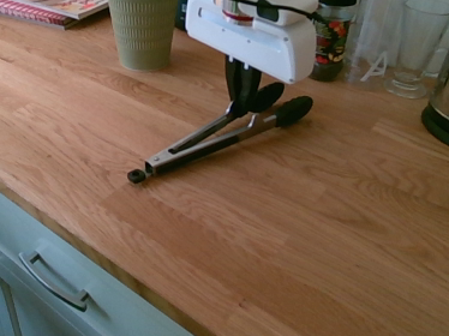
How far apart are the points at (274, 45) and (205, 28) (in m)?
0.12
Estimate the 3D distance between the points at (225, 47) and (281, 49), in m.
0.10
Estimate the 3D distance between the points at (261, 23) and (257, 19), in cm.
0.7
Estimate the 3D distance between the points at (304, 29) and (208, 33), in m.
0.15
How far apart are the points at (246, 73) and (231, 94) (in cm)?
5.3
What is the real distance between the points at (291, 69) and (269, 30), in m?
0.05
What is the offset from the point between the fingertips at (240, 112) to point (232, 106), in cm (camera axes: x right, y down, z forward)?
-1.3, -0.9, -0.6
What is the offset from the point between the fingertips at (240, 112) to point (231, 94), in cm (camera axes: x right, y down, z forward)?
-1.6, -2.6, -1.5
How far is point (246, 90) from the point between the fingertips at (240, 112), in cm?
5.4
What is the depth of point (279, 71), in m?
0.58
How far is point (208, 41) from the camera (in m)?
0.66
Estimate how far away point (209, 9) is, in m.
0.64
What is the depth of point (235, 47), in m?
0.62
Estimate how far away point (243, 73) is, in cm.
64.4
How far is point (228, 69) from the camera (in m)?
0.66
